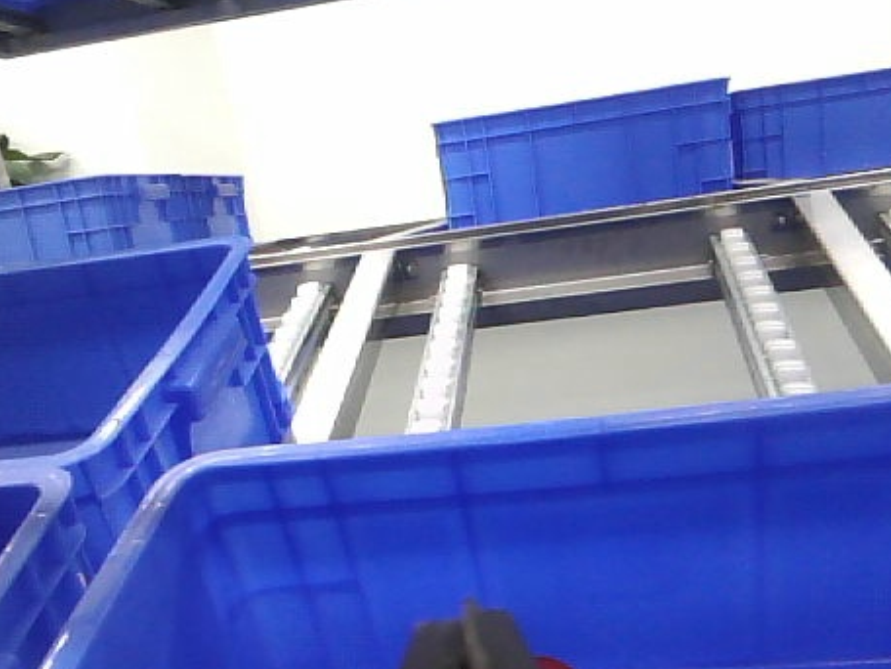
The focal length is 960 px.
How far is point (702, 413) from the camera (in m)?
0.44
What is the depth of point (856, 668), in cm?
50.2
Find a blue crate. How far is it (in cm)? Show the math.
Location: (657, 143)
Edge pixels: (444, 177), (727, 133)
Apparent span = √((727 - 444)² + (177 - 133)²) = 286 px
True span ≈ 42.0 cm
Distance from the camera = focal length × true span / apparent span = 960 × 42.0 / 286 = 141.0 cm
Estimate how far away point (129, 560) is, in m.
0.42
